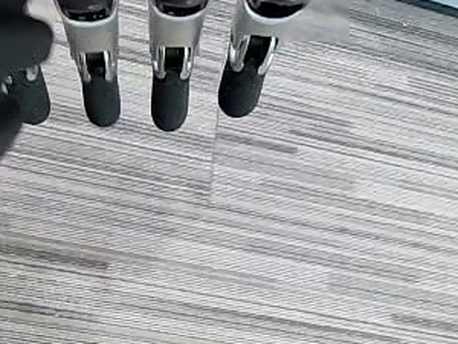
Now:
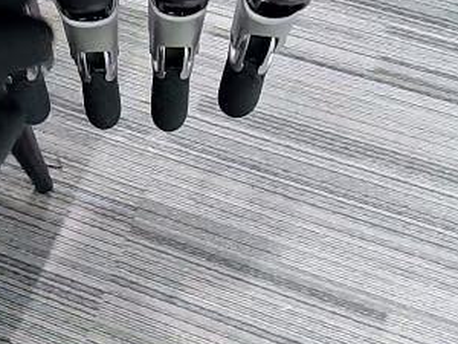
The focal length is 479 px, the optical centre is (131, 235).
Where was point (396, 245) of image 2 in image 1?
[110, 199]
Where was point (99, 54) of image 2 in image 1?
on the gripper
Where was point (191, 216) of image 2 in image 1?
out of view
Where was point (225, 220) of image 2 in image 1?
out of view
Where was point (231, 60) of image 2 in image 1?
on the gripper
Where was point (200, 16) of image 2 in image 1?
on the gripper
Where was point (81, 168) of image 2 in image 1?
out of view
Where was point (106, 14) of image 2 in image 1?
on the gripper
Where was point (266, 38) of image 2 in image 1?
on the gripper
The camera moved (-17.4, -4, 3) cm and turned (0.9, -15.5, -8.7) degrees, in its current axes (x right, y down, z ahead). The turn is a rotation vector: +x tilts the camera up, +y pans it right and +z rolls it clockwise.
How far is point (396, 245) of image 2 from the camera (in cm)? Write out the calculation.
Match in image 1: (110, 199)
Lens distortion: small
With the camera's turn undone = (110, 199) rotated by (-0.9, 15.5, 8.7) degrees = (246, 213)
Disparity in x = 246 - 396 = -150 px
Pixels from centre = 246 - 131 = 115 px
Depth = (focal length * move right - pixels from centre * move ahead) / disparity = (479 * (-17.4) - 115 * 3) / (-150) = (-8334.6 - 345) / (-150) = -8679.6 / (-150) = 57.9 cm
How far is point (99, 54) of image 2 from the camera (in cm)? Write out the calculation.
Match in image 1: it moves with the camera, so can't triangulate
Estimated depth ~ 15.2 cm
